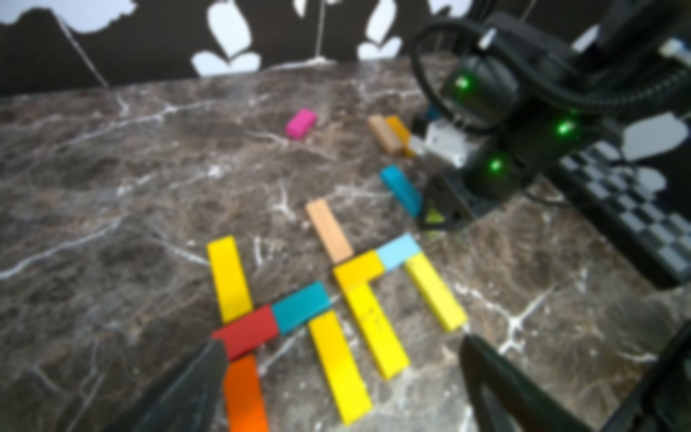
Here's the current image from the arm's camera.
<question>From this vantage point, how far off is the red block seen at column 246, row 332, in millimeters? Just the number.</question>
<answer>242</answer>
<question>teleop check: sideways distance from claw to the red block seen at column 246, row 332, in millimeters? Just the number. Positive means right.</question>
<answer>-93</answer>
